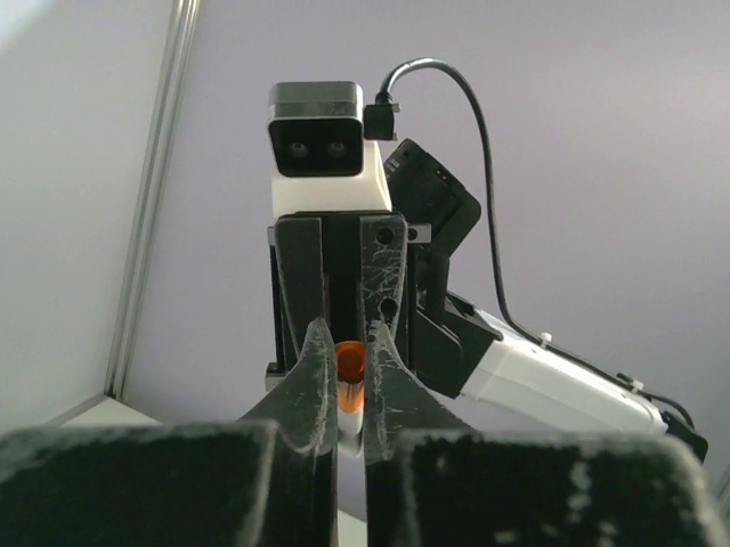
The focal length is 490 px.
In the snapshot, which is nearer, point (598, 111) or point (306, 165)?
point (306, 165)

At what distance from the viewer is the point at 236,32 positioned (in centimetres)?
77.8

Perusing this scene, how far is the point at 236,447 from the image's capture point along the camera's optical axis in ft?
0.109

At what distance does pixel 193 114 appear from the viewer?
0.832 m

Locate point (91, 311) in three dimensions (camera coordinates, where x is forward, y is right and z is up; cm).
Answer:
(81.7, -46.1, -6.4)

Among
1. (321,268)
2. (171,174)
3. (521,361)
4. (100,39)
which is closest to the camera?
(321,268)

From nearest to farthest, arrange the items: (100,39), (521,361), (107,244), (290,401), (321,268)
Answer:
(290,401) < (321,268) < (521,361) < (100,39) < (107,244)

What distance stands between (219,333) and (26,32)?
0.539 meters

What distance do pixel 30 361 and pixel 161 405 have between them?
0.274 meters

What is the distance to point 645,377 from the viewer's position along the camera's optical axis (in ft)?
2.326

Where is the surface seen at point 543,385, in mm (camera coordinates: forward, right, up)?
(341, 124, -78)

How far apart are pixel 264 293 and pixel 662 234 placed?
0.625 metres

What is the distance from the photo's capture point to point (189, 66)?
81.4cm

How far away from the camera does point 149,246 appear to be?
0.897 meters

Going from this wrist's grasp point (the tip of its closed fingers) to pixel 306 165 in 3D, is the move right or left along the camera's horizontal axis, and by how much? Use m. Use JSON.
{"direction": "left", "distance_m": 0.023}

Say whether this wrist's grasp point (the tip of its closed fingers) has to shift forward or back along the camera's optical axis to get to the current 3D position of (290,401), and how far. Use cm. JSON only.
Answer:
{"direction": "back", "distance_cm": 6.2}

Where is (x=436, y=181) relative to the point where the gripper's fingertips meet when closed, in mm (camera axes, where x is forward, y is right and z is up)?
(144, 45, 73)

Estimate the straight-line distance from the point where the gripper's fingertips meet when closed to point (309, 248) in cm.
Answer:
7.2

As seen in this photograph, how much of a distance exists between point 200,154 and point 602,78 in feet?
2.084

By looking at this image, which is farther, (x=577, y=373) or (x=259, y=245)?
(x=259, y=245)

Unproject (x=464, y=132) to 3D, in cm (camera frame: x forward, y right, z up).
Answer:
(70.9, 14.4, 20.3)

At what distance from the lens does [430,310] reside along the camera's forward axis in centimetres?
29.7

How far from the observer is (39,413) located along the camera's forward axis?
0.781 m

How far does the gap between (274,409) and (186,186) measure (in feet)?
2.807

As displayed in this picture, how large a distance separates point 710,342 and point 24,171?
0.943m

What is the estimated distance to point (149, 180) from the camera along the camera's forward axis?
835mm

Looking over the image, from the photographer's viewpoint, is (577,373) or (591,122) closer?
(577,373)
